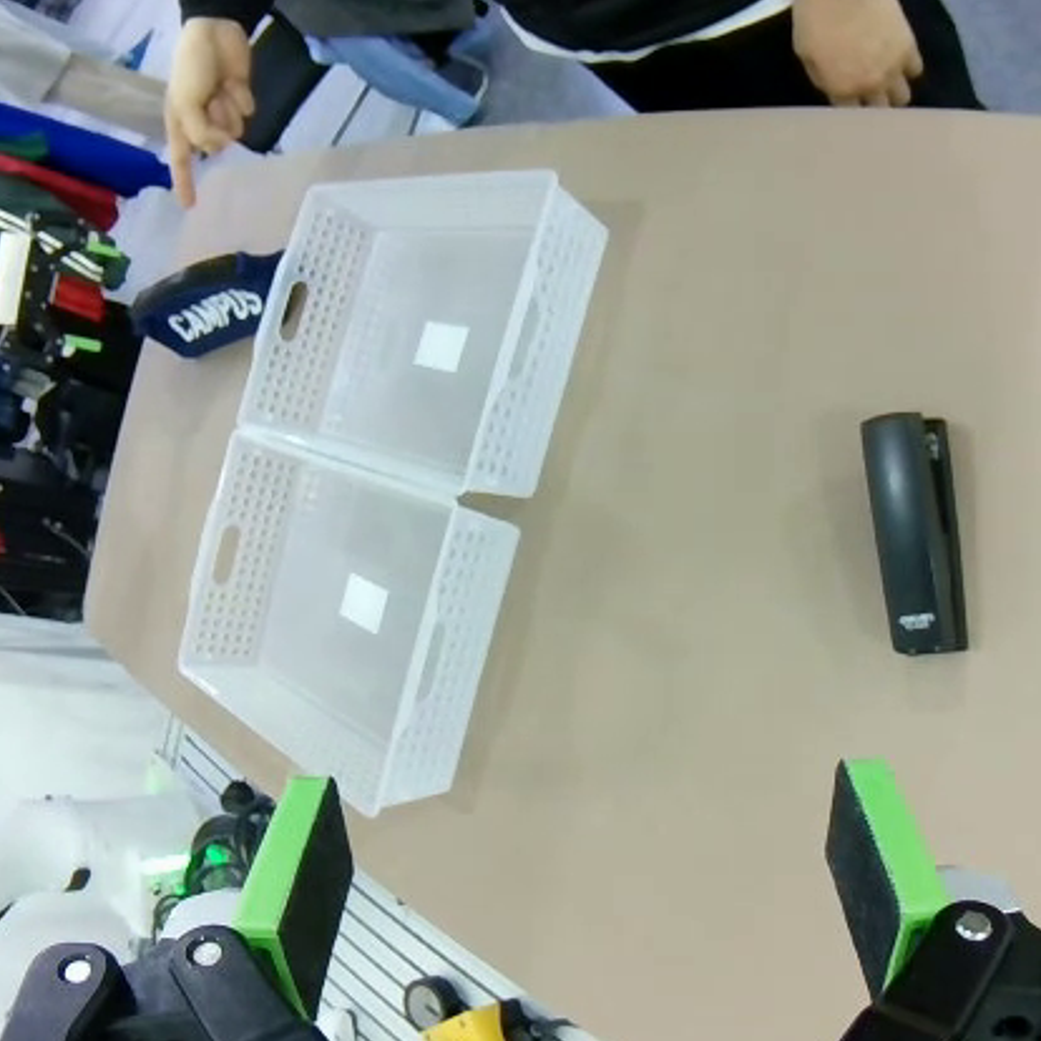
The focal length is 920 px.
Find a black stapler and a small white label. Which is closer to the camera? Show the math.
Black stapler: at (906, 443), depth ≈ 40.7 cm
Small white label: at (441, 343), depth ≈ 69.0 cm
Comparison: 40.7 < 69.0
Closer: black stapler
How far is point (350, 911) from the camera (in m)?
0.868
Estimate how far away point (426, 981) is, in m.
0.776
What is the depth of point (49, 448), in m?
3.099
